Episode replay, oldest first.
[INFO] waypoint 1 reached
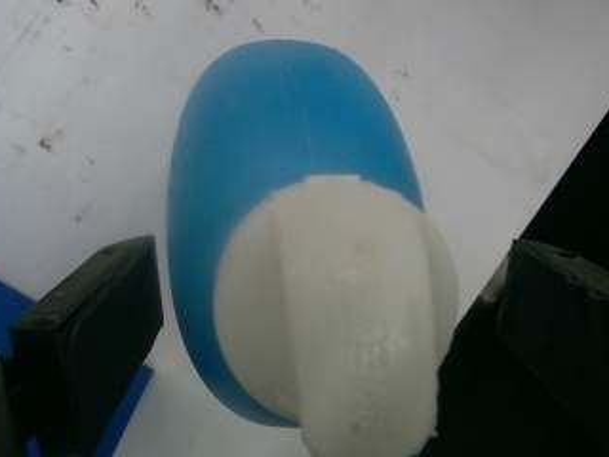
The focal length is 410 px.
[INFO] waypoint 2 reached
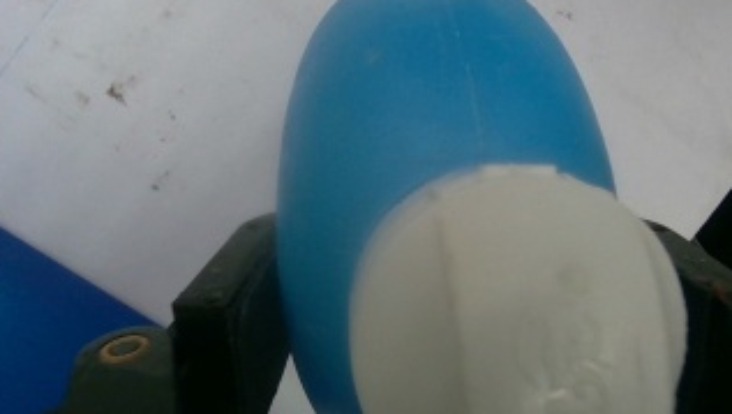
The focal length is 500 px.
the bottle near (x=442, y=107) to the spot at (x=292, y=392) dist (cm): 21
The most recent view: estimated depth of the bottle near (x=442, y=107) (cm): 6
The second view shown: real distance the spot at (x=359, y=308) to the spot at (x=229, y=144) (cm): 20
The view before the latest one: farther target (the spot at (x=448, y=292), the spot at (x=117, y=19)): spot at (x=117, y=19)
